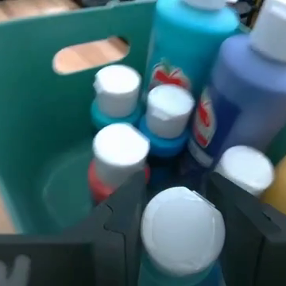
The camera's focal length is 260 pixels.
Query: Now determine: the tub at (6, 119) or the white-capped bottle at (182, 230), which is farther from the camera?
Result: the tub
Query: What distance is the spot at (11, 61) from the camera at?
Result: roughly 6.0 inches
Query: Can you tell how far the spot at (113, 220) is from the camera?
Result: roughly 2.6 inches
